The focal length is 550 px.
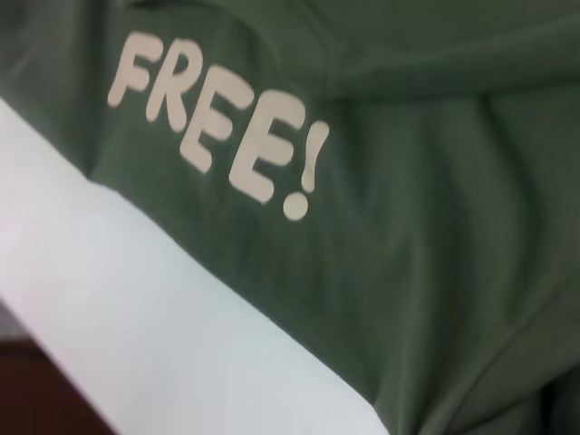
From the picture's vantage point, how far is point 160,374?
12.10 inches

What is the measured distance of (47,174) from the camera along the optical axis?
38.6 centimetres

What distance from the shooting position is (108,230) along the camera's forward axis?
0.344 metres

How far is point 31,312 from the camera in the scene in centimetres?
37.9

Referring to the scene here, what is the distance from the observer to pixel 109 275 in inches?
13.36

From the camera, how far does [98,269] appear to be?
0.346 m

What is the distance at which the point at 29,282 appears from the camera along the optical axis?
384 mm
